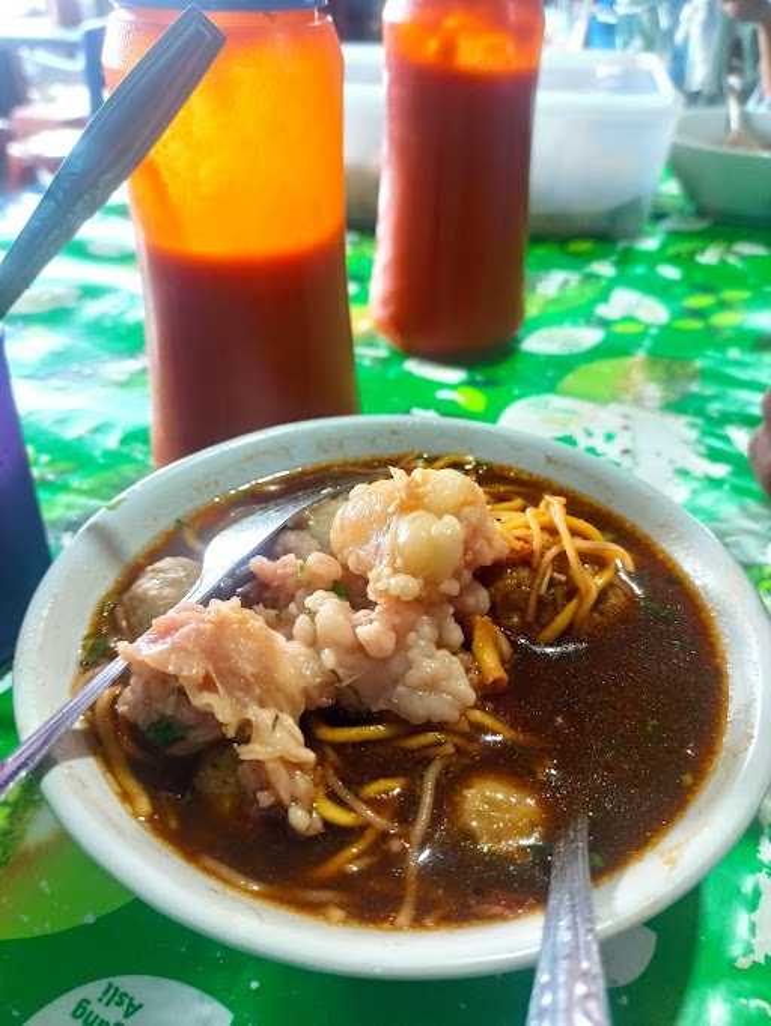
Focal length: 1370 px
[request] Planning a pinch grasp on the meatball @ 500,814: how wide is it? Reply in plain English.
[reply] Roughly 0.030 meters.
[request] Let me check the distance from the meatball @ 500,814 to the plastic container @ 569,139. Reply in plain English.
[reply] I get 0.519 meters.
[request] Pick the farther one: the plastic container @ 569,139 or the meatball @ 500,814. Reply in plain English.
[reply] The plastic container, I'd say.
